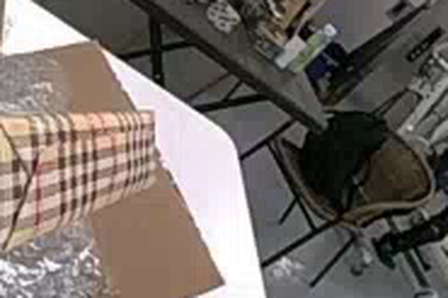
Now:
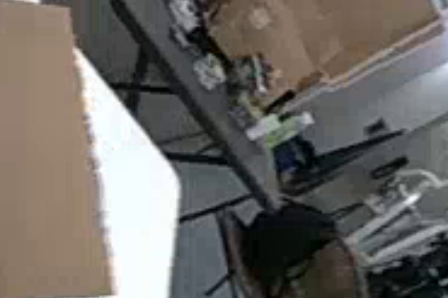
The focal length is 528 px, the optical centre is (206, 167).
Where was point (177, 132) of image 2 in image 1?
[206, 81]
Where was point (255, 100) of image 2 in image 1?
[274, 26]
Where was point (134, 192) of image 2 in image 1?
[196, 164]
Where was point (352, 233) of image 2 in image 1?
[404, 121]
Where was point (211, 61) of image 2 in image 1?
[222, 5]
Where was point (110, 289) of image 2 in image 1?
[219, 281]
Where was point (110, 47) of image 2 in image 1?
[118, 19]
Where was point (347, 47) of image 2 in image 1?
out of view
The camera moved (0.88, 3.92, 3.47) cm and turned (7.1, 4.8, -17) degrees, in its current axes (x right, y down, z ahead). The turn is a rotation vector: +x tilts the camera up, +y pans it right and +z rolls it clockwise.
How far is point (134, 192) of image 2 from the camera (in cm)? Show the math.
In image 1: (196, 164)
Lens distortion: small
Corrected for the turn = (196, 164) rotated by (-7.1, -4.8, 17) degrees = (144, 220)
Disparity in y = 220 - 192 = 28 px
Pixels from centre = 220 - 167 = 53 px
Depth = (focal length · move down - pixels from centre · move ahead) / disparity = (528 · 3.92 - 53 · 3.47) / 28 = (2069.76 - 183.91) / 28 = 1885.85 / 28 = 67.4 cm
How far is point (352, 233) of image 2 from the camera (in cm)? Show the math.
In image 1: (404, 121)
Lens distortion: small
Corrected for the turn = (404, 121) rotated by (-7.1, -4.8, 17) degrees = (351, 238)
Disparity in y = 238 - 233 = 5 px, too small to triangulate
Estimated depth ≈ 352.8 cm
